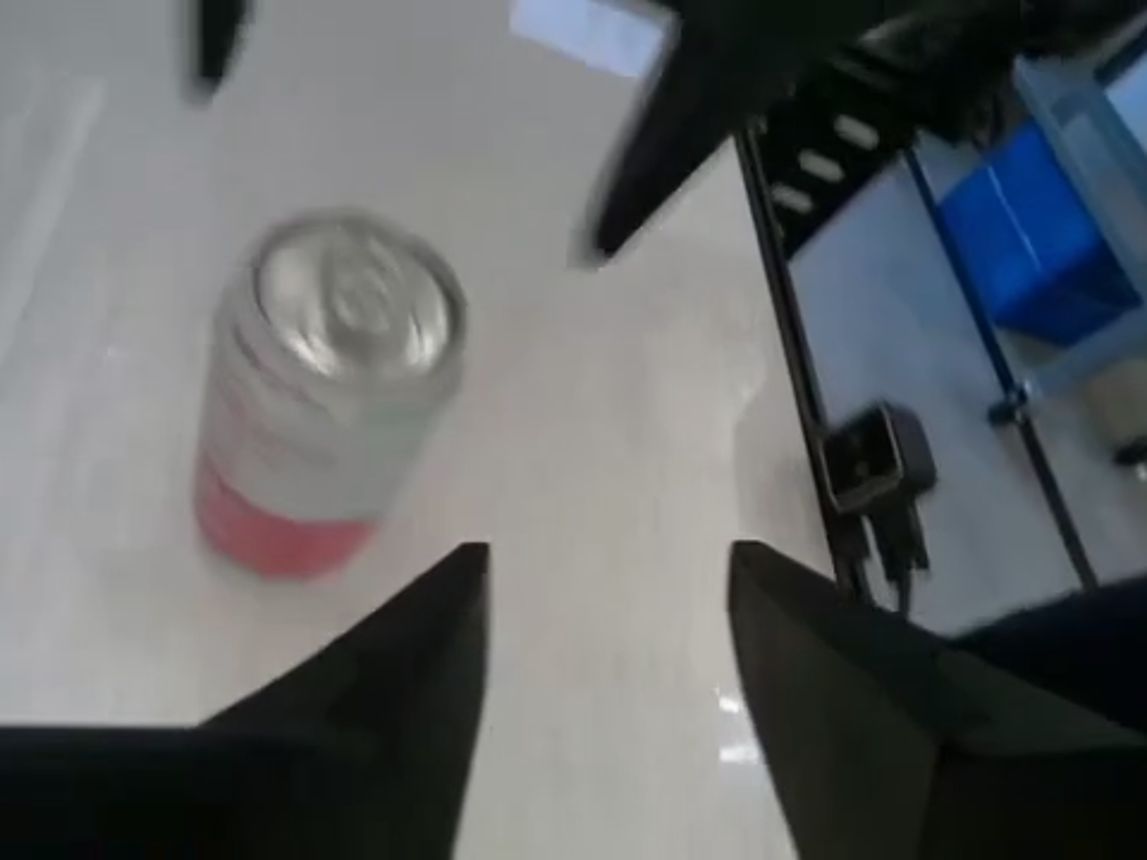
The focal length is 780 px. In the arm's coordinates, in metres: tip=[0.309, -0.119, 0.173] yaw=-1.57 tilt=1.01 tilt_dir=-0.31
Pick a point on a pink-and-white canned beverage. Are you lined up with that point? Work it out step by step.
Pink-and-white canned beverage: at (340, 323)
Spot straight below the gripper: (326, 785)
Error right in the image ≈ -0.036 m
Error up in the image ≈ 0.081 m
Image right, in the arm's axes = (cos(yaw), sin(yaw)) = (cos(-1.57), sin(-1.57)) = (0.001, -1.000)
Image up, in the arm's axes = (-sin(yaw), cos(yaw)) = (1.000, 0.001)
Move = error right × image right + error up × image up = -0.036 × (0.001, -1.000) + 0.081 × (1.000, 0.001) = (0.081, 0.036) m
Goal = tip + move = (0.309, -0.119) + (0.081, 0.036) = (0.390, -0.083) m
Length of the move = √(0.081² + 0.036²) = 0.089 m
Lined up (within 0.02 m)? 0.089 ≥ 0.02, so no
